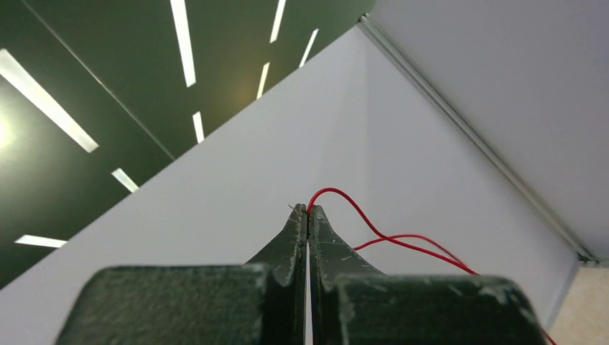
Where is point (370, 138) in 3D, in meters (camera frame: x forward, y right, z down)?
(0.831, 0.162, -0.091)

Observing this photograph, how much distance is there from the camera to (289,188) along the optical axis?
736 mm

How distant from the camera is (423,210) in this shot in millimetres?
817

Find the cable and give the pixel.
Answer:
(365, 218)

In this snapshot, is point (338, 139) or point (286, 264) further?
point (338, 139)

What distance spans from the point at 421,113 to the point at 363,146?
22.5 centimetres

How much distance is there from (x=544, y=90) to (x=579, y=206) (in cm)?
35.8

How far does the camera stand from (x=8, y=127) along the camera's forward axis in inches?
35.48

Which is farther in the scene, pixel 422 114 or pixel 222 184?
pixel 422 114

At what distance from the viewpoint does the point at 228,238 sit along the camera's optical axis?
67.0 centimetres

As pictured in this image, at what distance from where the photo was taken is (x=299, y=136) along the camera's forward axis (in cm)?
77.7

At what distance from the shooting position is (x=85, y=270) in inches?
22.90

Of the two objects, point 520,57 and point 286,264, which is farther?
point 520,57

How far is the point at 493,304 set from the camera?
3.2 cm

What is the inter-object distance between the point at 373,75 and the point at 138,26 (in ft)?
2.86

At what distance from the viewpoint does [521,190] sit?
0.90 m

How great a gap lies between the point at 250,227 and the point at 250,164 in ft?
0.48

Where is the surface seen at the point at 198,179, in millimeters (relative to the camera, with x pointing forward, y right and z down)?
(683, -245, 15)
